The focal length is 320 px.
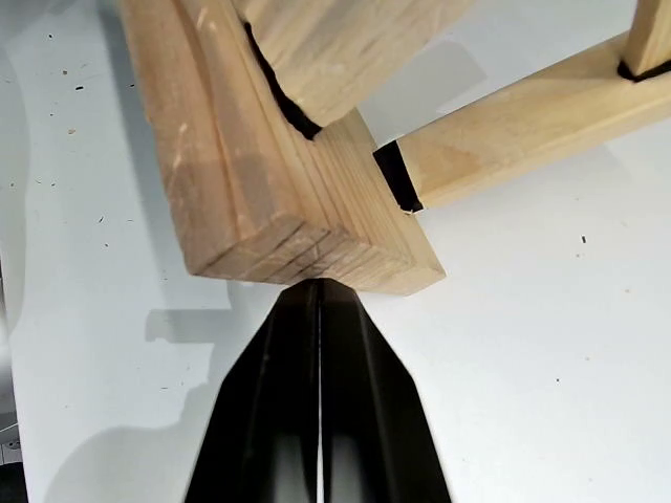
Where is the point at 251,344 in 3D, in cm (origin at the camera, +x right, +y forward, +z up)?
(-1.6, 6.9, -1.6)

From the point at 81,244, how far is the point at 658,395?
30.7cm

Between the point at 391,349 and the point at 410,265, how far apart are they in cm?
5.8

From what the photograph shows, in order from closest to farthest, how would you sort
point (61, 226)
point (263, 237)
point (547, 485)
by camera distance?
point (263, 237) < point (547, 485) < point (61, 226)

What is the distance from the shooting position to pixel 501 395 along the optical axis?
15.0cm

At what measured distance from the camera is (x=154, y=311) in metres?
0.17

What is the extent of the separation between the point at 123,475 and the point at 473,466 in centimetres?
15.5

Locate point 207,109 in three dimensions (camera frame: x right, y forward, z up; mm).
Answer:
(-27, 74, 37)

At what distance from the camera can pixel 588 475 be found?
0.14 meters

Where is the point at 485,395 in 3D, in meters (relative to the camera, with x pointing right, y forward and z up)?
(0.075, 0.149, -0.059)

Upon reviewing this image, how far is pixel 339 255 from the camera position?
87 millimetres

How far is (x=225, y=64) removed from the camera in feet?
0.24

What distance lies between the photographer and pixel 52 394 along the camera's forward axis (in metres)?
0.15

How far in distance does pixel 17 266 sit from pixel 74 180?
2.32 inches

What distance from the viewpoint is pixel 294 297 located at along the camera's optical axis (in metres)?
0.08

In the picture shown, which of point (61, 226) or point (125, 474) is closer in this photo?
point (125, 474)

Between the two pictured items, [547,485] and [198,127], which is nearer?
[198,127]

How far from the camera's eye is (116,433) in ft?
0.49

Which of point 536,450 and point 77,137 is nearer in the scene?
point 536,450

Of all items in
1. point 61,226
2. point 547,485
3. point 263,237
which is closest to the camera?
point 263,237

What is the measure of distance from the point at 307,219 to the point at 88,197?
188 millimetres

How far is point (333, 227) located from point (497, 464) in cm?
13.7

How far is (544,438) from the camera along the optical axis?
0.14 m
